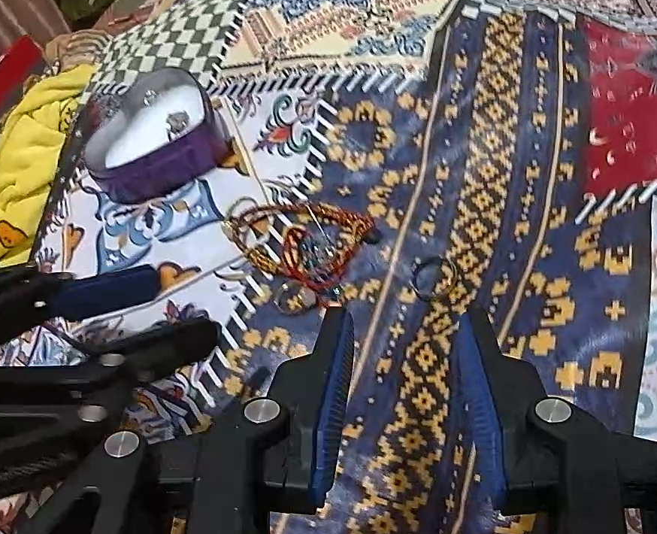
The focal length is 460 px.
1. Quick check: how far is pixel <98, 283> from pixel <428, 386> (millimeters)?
151 millimeters
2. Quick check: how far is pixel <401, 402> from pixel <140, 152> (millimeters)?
227 millimeters
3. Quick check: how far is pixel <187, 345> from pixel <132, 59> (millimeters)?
320 millimeters
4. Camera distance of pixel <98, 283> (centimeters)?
19.7 centimeters
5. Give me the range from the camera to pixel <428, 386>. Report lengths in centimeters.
18.0 centimeters
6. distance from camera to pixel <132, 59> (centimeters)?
37.1 centimeters
